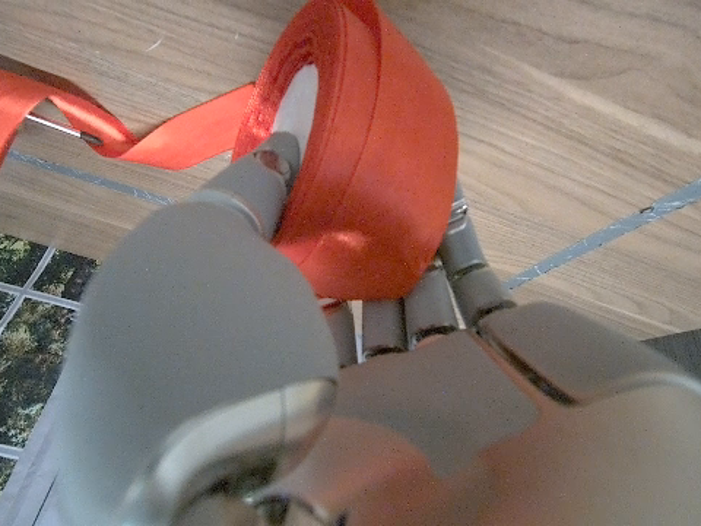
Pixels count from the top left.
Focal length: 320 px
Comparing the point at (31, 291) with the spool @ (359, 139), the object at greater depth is the point at (31, 291).
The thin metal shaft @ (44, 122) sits 27.3 cm from the camera.
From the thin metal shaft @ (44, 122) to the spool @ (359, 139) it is 33.7 cm.
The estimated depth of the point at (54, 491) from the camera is 40.9 cm.
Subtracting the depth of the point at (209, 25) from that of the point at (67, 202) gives 20.2 cm.
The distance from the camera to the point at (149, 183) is 33.0 cm.
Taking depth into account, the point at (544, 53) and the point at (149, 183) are 34.7 cm apart.
